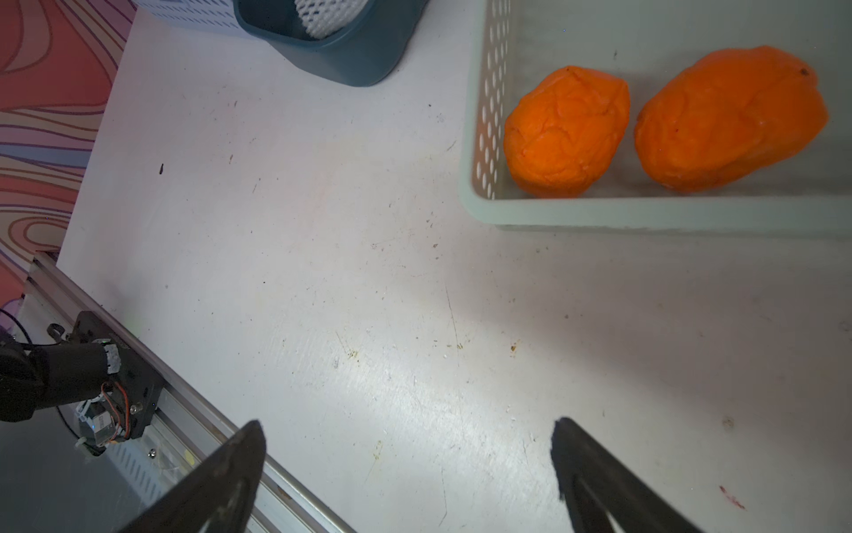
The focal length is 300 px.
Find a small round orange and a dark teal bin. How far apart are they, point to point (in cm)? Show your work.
Small round orange: pixel (566, 125), depth ≈ 15.9 cm
Dark teal bin: pixel (356, 56), depth ≈ 24.0 cm
Gap across the image ≈ 15.3 cm
Depth gap = 24.0 - 15.9 = 8.1 cm
Total distance = √(gap across the image² + depth gap²) = √(15.3² + 8.1²) = 17.3 cm
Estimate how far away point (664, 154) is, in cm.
15.5
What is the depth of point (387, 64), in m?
0.261
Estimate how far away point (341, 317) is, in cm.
26.6
